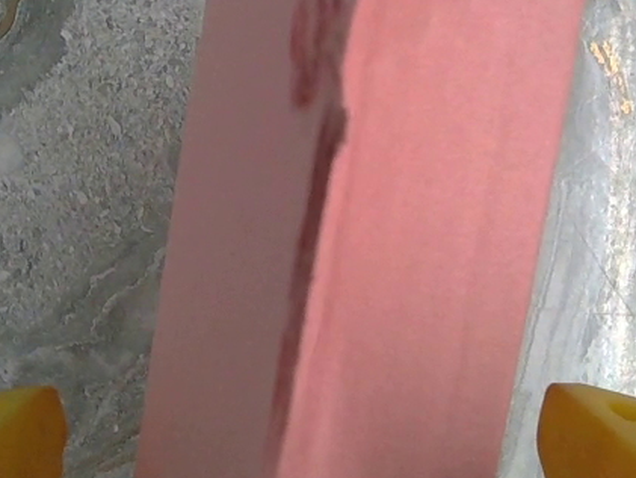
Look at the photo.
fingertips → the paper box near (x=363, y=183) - 0.05 metres.
